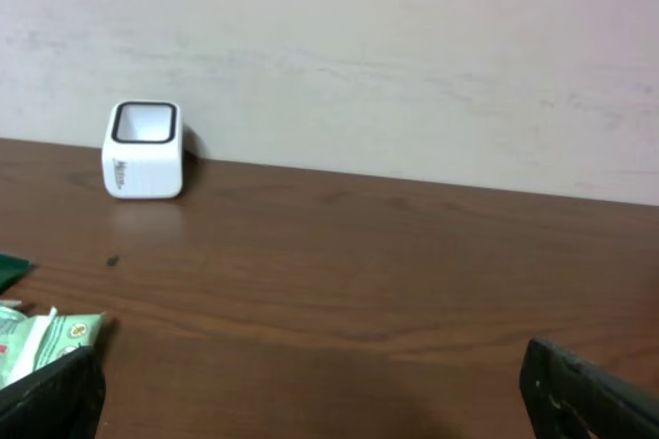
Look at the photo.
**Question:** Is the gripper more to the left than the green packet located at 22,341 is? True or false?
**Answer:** false

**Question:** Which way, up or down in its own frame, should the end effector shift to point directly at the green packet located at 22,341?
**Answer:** down

